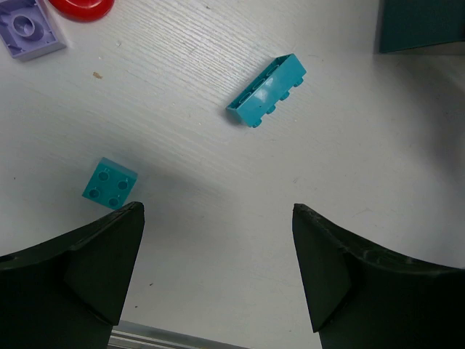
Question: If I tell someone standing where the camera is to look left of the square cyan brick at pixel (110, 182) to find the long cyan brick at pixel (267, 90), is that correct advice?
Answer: no

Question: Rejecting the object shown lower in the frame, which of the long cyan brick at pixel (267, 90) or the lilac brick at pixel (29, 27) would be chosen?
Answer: the lilac brick

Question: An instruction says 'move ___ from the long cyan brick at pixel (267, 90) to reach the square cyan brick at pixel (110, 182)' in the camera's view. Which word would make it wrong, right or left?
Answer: right

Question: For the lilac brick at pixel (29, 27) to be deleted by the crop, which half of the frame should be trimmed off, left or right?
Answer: left

